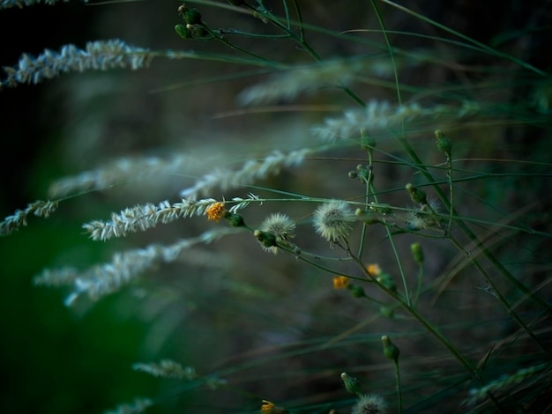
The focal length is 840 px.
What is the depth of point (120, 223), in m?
0.300
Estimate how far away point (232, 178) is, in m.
0.338
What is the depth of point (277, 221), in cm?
30.1
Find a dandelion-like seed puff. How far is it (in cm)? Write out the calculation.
Pixel: (333, 220)
Edges: (322, 236), (346, 203)
Size in pixels = sqrt((346 - 322)^2 + (236 - 203)^2) = 41 px
True size ≈ 1.4 cm
Depth = focal length * true size / size in pixels = 840 * 1.4 / 41 = 28.7 cm
